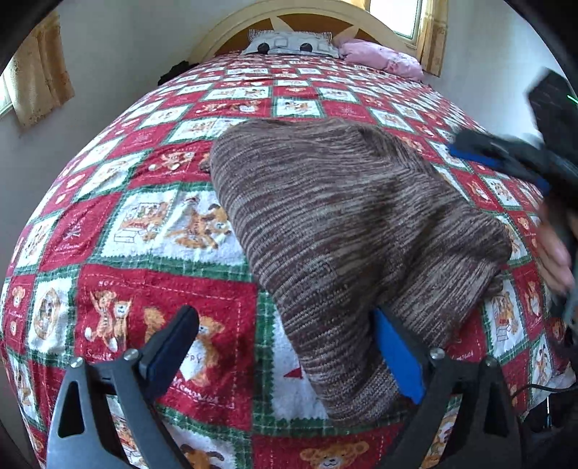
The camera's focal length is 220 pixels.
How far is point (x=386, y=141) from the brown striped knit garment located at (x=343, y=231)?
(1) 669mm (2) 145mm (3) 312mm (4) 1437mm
2
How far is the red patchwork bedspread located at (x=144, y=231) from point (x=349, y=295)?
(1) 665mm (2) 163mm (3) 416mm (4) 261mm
2
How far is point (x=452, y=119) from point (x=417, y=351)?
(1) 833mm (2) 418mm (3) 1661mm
1
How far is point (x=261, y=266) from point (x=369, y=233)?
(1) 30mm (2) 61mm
2
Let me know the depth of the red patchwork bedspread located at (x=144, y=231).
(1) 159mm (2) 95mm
1
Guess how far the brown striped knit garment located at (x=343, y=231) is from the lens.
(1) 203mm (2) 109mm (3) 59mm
2
